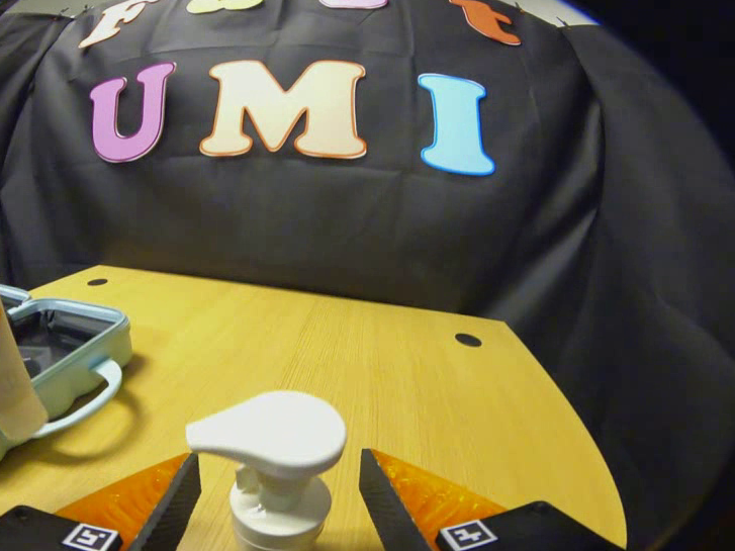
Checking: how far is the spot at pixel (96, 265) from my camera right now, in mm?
About 683 millimetres
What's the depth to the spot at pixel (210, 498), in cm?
About 19.3 centimetres
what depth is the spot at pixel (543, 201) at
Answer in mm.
About 730 millimetres
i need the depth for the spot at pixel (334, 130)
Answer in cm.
About 64.9 centimetres
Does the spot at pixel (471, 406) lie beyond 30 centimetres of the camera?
Yes
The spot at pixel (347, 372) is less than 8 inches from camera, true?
No
